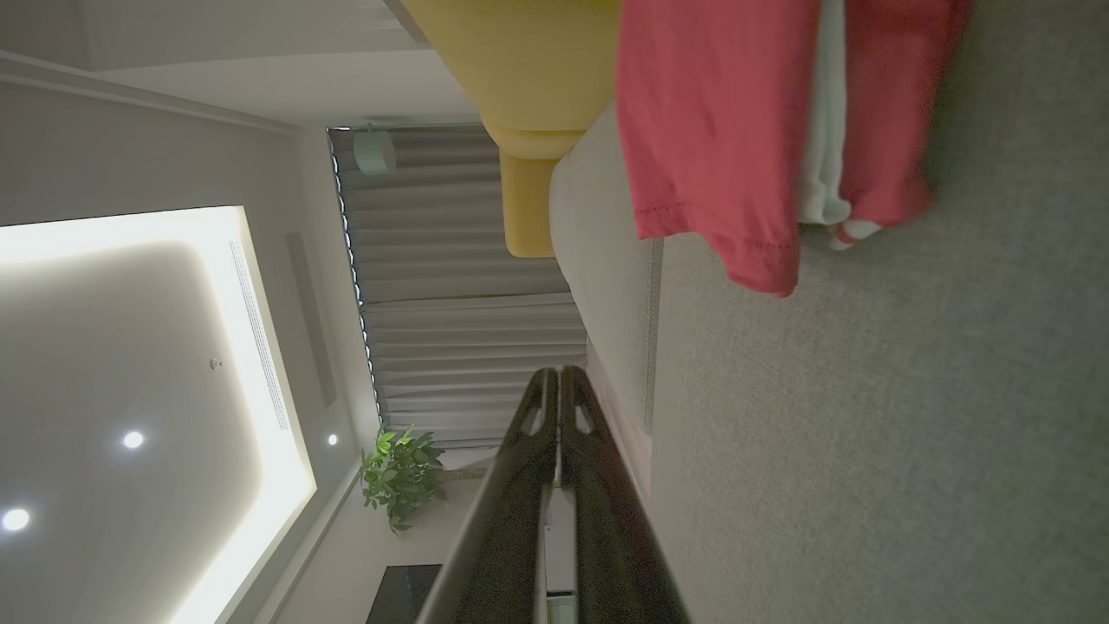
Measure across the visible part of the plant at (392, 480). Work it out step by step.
Actual size: about 70.1 cm
Endpoints: (364, 504), (434, 446)
Size in the image = sqrt((434 - 364)^2 + (504 - 446)^2) = 91 px
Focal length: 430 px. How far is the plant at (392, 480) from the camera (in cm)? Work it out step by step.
Depth = focal length * actual size / size in the image = 430 * 70.1 / 91 = 331.2 cm
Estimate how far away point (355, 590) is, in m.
2.816
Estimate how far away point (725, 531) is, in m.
0.244
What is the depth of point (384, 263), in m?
3.681
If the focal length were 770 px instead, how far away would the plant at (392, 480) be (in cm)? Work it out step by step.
Depth = focal length * actual size / size in the image = 770 * 70.1 / 91 = 593.2 cm
